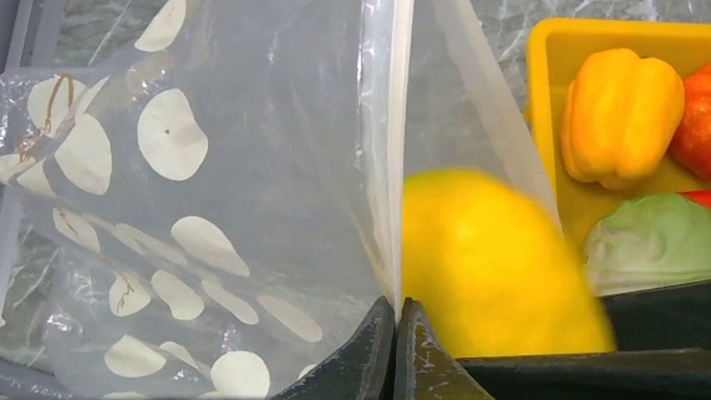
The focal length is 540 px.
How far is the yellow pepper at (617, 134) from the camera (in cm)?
34.0
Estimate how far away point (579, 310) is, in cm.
15.8
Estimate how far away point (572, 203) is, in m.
0.38
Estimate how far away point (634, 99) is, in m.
0.34
